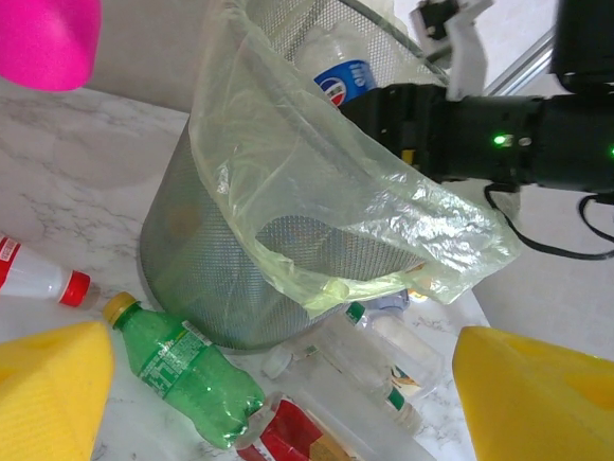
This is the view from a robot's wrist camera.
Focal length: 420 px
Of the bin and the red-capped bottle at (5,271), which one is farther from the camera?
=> I think the red-capped bottle.
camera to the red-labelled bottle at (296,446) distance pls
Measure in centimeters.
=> Roughly 34.7 centimetres.
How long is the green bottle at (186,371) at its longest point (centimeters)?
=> Maybe 15.9 centimetres.
